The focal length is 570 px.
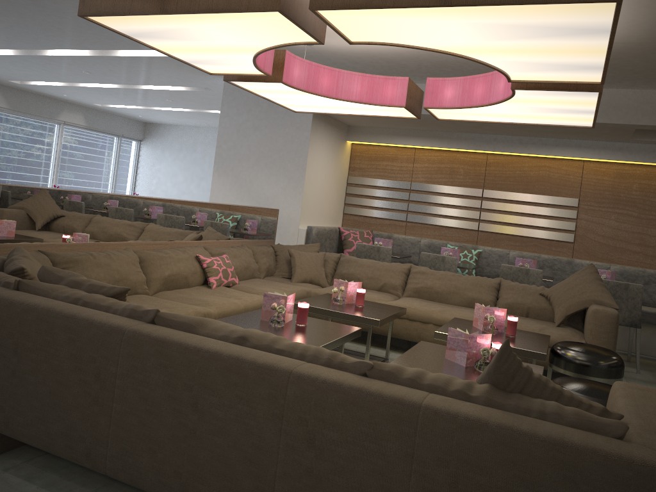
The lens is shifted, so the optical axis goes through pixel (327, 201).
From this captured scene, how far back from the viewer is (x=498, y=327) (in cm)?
376

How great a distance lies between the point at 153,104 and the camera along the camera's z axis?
10.0m

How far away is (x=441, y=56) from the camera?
4.88 m

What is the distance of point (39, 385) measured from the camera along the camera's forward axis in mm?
1999

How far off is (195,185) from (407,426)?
37.8ft

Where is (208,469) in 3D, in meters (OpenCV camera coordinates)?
(-0.36, 0.81, 1.71)

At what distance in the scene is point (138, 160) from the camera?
13181mm

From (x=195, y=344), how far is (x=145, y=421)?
301mm

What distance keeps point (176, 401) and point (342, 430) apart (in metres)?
0.56

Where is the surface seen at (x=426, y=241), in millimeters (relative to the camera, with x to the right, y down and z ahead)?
(1208, 489, 6957)

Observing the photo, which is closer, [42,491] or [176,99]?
[42,491]

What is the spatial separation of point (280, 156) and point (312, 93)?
8.26 feet

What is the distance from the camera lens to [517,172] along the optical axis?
6743 millimetres

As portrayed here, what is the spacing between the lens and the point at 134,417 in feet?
6.00

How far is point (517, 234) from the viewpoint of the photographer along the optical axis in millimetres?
6685

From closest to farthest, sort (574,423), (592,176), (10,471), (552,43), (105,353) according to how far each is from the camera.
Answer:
(574,423)
(105,353)
(10,471)
(552,43)
(592,176)

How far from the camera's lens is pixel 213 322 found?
6.51 feet

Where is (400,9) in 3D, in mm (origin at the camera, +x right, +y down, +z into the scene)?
(284, -751, 2214)

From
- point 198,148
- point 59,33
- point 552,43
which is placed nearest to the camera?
point 552,43

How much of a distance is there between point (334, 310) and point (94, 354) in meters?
2.10

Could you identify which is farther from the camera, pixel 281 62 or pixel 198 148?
pixel 198 148

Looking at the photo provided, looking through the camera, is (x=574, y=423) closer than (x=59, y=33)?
Yes

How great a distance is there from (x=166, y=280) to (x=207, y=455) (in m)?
2.23
